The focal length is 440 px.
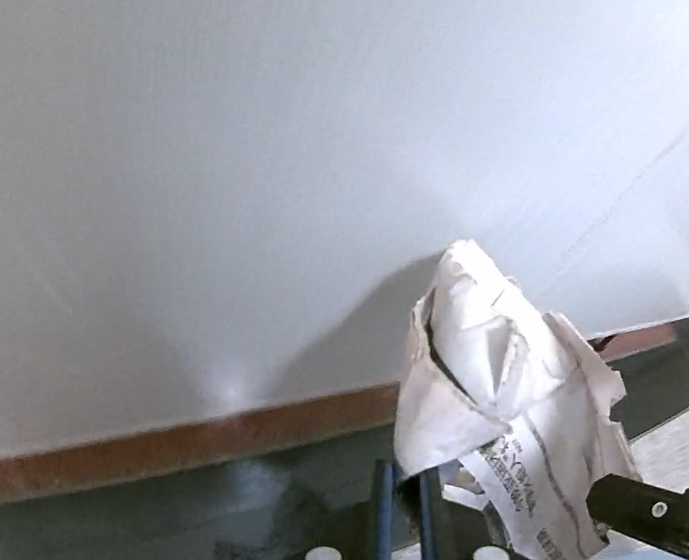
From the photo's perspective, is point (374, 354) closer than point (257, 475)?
Yes

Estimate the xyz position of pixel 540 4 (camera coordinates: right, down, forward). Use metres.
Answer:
(0.049, -0.080, 0.096)

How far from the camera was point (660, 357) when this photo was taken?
55.7 centimetres

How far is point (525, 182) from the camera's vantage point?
169 mm

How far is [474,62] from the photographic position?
4.44 inches

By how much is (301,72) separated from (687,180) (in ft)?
0.72

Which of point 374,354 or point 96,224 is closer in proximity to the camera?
point 96,224

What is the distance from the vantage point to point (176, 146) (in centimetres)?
11.3

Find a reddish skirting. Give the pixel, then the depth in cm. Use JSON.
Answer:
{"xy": [114, 450], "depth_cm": 30.2}

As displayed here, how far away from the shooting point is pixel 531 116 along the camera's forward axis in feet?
0.45

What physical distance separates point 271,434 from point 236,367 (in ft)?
0.45

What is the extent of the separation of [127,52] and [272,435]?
333 millimetres

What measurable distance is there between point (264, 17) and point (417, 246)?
0.413 ft

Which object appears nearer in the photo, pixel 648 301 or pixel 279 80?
pixel 279 80

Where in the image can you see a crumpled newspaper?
(505, 379)

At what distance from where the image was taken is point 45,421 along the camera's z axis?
227 millimetres

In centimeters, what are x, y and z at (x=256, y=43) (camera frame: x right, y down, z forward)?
(-2.3, -5.8, 9.4)

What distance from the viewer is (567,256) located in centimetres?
24.0

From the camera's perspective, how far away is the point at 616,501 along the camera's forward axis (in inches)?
4.80

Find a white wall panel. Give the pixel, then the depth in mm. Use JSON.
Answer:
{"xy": [256, 137], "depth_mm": 120}
